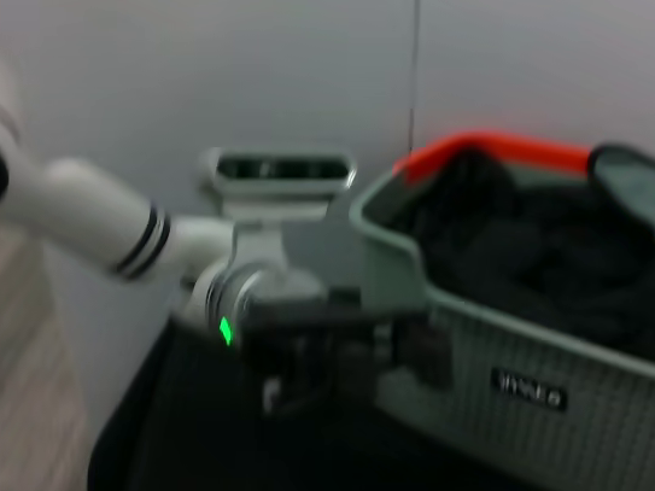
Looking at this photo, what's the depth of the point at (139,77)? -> approx. 0.734 m
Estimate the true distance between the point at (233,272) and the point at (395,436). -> approx. 0.239 m
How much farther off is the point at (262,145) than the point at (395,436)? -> approx. 0.132 m
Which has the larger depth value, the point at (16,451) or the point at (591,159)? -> the point at (16,451)
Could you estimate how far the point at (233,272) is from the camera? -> approx. 0.487 m
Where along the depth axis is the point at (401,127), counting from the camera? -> approx. 0.750 m
